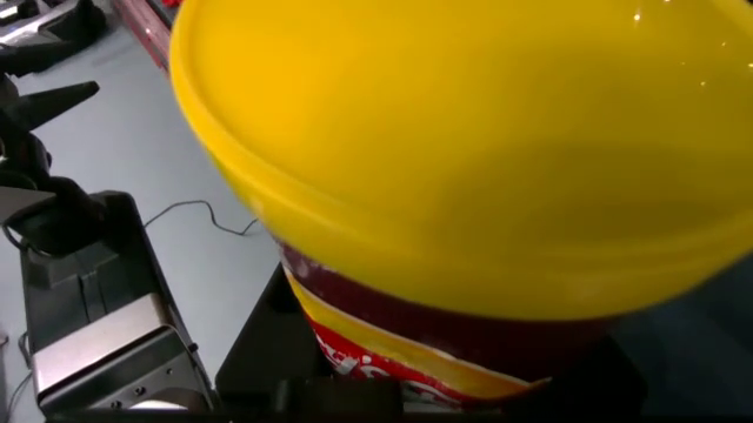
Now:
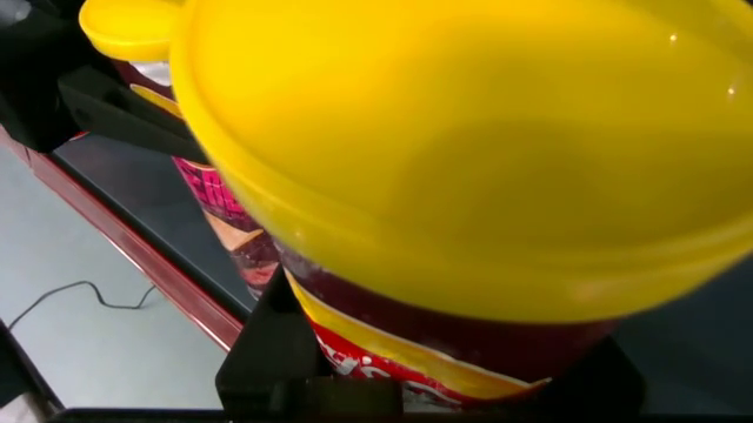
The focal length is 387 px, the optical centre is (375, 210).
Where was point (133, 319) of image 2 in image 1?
[236, 244]
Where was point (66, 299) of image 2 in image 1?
[186, 213]
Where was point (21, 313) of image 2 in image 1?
[153, 217]
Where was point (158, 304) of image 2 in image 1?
[259, 235]
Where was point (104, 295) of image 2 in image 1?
[216, 217]
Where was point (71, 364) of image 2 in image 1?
[183, 270]
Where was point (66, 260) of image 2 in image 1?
[191, 179]
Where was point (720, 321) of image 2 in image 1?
out of view
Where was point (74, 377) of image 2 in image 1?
[184, 282]
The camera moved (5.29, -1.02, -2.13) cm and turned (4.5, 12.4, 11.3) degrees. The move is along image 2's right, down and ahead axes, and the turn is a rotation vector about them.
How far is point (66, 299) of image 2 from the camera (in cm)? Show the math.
Match in image 1: (186, 213)
Lens distortion: small
Without the rotation = (186, 213) rotated by (-4.5, -12.4, -11.3) degrees = (75, 298)
Shift in x = 75 - 66 = 9 px, too small to triangulate
Depth ≈ 132.7 cm
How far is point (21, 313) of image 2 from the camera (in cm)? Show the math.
Match in image 1: (153, 217)
Lens distortion: small
Without the rotation = (153, 217) rotated by (-4.5, -12.4, -11.3) degrees = (31, 312)
Shift in x = 31 - 21 = 10 px
Pixels from centre = 31 - 375 = -344 px
Depth = (focal length * move right - pixels from centre * move ahead) / shift = (387 * 5.29 - (-344) * (-2.13)) / 10 = (2047.23 - 732.72) / 10 = 1314.51 / 10 = 131.5 cm
